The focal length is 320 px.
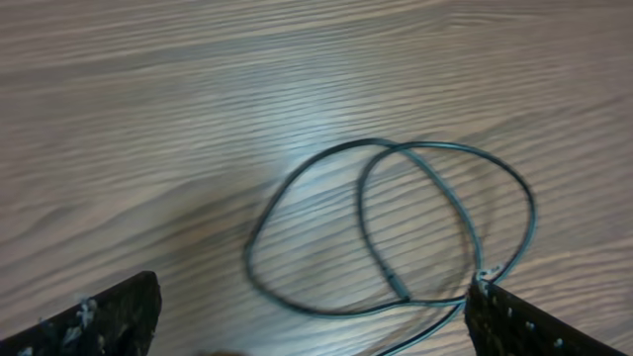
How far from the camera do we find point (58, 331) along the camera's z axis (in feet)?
0.20

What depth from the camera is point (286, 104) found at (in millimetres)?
235

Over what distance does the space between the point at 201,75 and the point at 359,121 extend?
119 millimetres

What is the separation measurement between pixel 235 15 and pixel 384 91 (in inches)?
4.84

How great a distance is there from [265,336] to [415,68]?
0.23 metres

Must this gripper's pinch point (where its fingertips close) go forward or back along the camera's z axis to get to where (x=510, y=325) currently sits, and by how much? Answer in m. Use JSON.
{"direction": "back", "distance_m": 0.020}

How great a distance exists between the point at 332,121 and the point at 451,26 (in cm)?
12.8

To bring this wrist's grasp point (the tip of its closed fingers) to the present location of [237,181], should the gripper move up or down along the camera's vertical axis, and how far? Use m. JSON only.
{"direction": "up", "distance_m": 0.032}

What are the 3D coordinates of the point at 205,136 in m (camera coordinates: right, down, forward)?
(-0.079, -0.029, 0.225)

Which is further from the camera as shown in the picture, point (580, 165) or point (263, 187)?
point (580, 165)

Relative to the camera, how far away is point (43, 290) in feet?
0.68

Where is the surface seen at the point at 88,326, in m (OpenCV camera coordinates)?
(-0.048, 0.031, 0.066)

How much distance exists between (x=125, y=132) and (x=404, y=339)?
0.25 meters

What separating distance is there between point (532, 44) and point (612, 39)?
82 mm

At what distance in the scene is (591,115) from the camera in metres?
0.28

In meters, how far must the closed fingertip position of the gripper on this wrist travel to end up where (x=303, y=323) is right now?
0.15

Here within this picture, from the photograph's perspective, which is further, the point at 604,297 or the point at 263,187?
the point at 604,297

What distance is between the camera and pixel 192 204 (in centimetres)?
22.2

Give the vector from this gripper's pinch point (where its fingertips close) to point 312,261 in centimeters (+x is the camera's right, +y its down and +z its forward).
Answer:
(-0.3, 2.7, 13.9)

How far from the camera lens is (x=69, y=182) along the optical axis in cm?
21.0

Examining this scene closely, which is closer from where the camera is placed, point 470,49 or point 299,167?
point 299,167

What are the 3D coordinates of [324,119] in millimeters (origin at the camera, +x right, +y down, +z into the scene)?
(5, -44, 239)

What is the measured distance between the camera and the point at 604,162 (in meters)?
0.28

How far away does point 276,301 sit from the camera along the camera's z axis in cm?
22.9

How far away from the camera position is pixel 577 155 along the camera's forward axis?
27.5 centimetres
